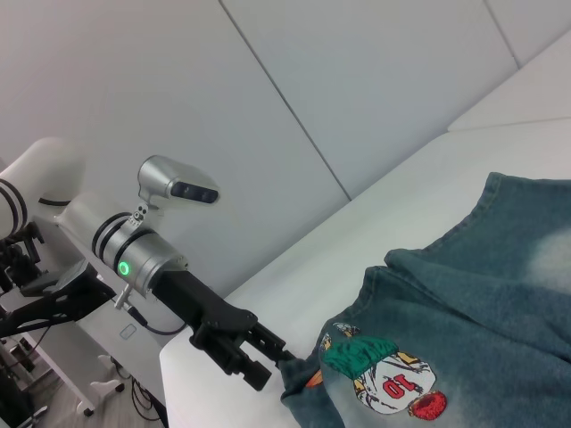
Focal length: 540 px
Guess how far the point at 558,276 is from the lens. 40.5 centimetres or so.
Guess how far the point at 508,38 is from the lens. 96.3 centimetres or so.
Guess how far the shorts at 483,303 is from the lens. 38.6 centimetres or so.
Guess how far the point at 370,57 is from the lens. 90.1 centimetres or so.
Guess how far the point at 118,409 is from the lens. 269.6 centimetres or so.
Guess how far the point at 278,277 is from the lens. 78.3 centimetres or so.
